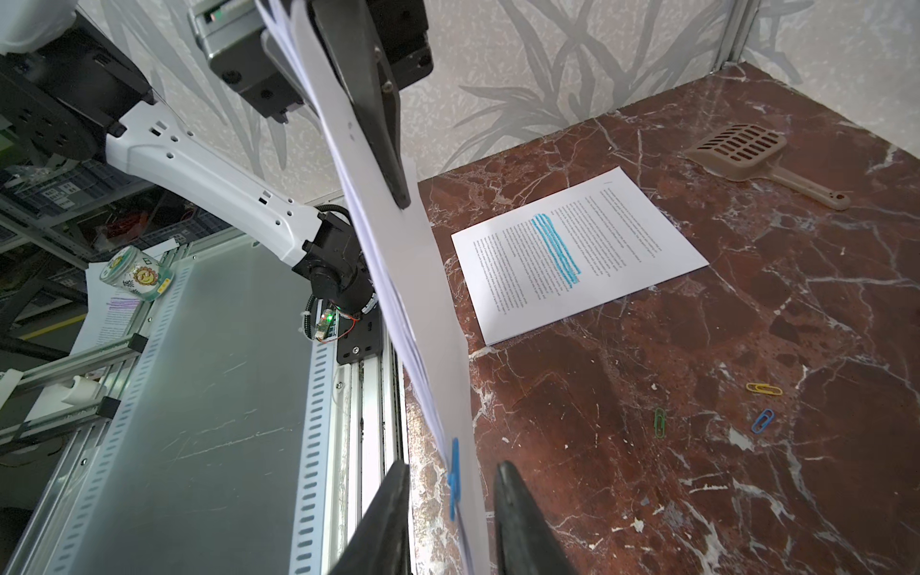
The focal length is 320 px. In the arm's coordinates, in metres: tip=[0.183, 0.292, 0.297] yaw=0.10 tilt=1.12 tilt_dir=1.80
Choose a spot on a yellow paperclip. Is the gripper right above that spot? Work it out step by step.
Yellow paperclip: at (762, 388)
Where the gripper would land: (456, 478)
Error right in the image: about 0.247 m
Error up in the image: about 0.107 m
Image right, in the arm's axes = (cos(yaw), sin(yaw)) = (cos(0.10), sin(0.10)) = (0.995, 0.100)
Image up, in the arm's axes = (-sin(yaw), cos(yaw)) = (-0.100, 0.995)
Move = error right * image right + error up * image up = 0.247 * (0.995, 0.100) + 0.107 * (-0.100, 0.995) = (0.235, 0.131) m
New position = tip + move = (0.183, 0.292) + (0.235, 0.131) = (0.418, 0.423) m
Length of the move = sqrt(0.235^2 + 0.131^2) = 0.269 m
Lined up (within 0.02 m)? 0.269 >= 0.02, so no
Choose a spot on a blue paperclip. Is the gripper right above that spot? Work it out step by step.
Blue paperclip: at (764, 418)
Where the gripper would land: (456, 478)
Error right in the image: about 0.236 m
Error up in the image: about 0.081 m
Image right, in the arm's axes = (cos(yaw), sin(yaw)) = (cos(0.10), sin(0.10)) = (0.995, 0.100)
Image up, in the arm's axes = (-sin(yaw), cos(yaw)) = (-0.100, 0.995)
Move = error right * image right + error up * image up = 0.236 * (0.995, 0.100) + 0.081 * (-0.100, 0.995) = (0.227, 0.104) m
New position = tip + move = (0.183, 0.292) + (0.227, 0.104) = (0.410, 0.396) m
Length of the move = sqrt(0.227^2 + 0.104^2) = 0.250 m
Lined up (within 0.02 m)? 0.250 >= 0.02, so no
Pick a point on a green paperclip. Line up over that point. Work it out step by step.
Green paperclip: at (659, 412)
Where the gripper would land: (456, 478)
Error right in the image: about 0.148 m
Error up in the image: about 0.093 m
Image right, in the arm's axes = (cos(yaw), sin(yaw)) = (cos(0.10), sin(0.10)) = (0.995, 0.100)
Image up, in the arm's axes = (-sin(yaw), cos(yaw)) = (-0.100, 0.995)
Move = error right * image right + error up * image up = 0.148 * (0.995, 0.100) + 0.093 * (-0.100, 0.995) = (0.138, 0.107) m
New position = tip + move = (0.183, 0.292) + (0.138, 0.107) = (0.321, 0.399) m
Length of the move = sqrt(0.138^2 + 0.107^2) = 0.175 m
Lined up before the move (within 0.02 m)? 0.175 >= 0.02, so no
